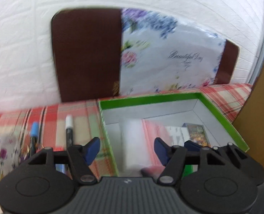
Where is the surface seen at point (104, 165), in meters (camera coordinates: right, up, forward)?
(-0.048, -0.104, 0.218)

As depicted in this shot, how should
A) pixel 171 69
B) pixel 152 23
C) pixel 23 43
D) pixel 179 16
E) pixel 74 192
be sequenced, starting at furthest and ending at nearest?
pixel 171 69 → pixel 179 16 → pixel 152 23 → pixel 23 43 → pixel 74 192

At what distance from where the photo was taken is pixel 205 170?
6.1 centimetres

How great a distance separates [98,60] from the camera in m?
0.309

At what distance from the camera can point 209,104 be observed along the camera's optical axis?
1.028 feet

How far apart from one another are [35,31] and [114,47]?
7.99 inches

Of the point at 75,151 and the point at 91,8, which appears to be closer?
the point at 75,151

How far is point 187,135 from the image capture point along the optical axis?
10.04 inches

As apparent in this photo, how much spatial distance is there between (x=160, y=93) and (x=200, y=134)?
0.722 ft

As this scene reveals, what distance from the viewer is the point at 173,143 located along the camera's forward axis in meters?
0.233

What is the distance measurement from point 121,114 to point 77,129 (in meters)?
0.104

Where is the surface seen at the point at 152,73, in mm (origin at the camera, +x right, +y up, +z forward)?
(61, 102, 394)

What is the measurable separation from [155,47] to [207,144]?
11.02 inches

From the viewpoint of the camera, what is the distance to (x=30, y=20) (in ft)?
0.621

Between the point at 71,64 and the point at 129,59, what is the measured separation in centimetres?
15.1

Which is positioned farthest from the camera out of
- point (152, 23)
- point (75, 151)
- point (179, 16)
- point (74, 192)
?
point (179, 16)

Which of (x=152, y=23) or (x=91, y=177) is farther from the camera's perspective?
(x=152, y=23)

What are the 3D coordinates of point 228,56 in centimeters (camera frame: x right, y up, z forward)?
(48.2, 25.0, 50.2)

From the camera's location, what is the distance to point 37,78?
0.282 m

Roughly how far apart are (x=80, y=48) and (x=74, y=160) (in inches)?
10.88

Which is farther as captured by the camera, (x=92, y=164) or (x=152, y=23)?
(x=152, y=23)

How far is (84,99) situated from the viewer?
14.28 inches

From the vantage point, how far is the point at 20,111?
282 millimetres
